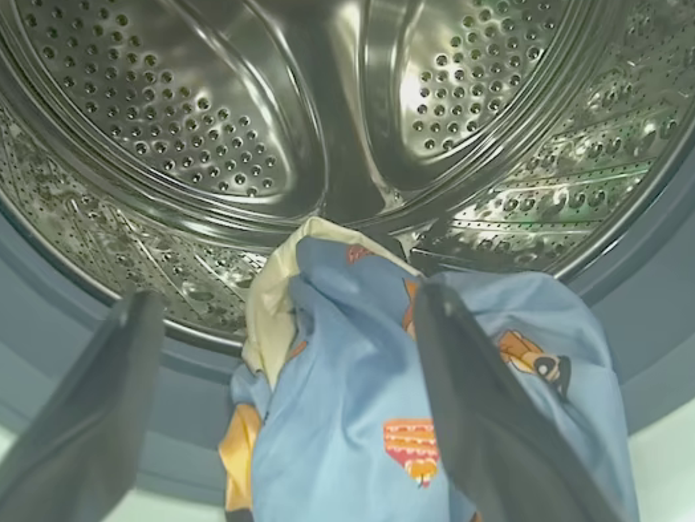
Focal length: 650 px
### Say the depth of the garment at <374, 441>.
20.8 cm.

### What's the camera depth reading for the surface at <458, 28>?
53.8 cm.

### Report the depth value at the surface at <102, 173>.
54.1 cm.

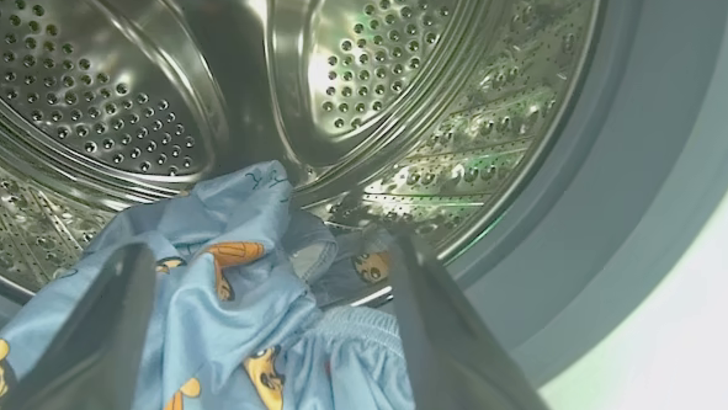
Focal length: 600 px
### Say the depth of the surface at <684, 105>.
21.2 cm.

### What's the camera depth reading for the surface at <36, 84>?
48.6 cm.

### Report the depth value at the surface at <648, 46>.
23.0 cm.

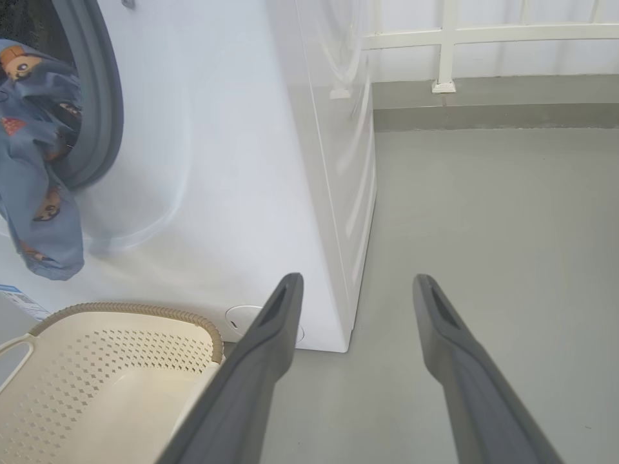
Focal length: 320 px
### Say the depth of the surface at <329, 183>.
31.3 cm.

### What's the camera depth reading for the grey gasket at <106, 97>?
27.0 cm.

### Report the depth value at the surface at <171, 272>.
38.4 cm.

